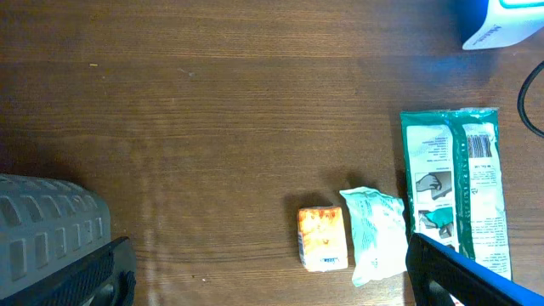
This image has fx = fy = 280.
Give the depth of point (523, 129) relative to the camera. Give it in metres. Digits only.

0.387

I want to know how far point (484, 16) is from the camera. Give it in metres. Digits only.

0.339

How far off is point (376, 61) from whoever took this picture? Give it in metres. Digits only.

0.383

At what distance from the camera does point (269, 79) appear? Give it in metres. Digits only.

0.372

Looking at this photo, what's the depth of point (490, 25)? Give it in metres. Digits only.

0.340

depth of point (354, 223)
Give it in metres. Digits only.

0.345

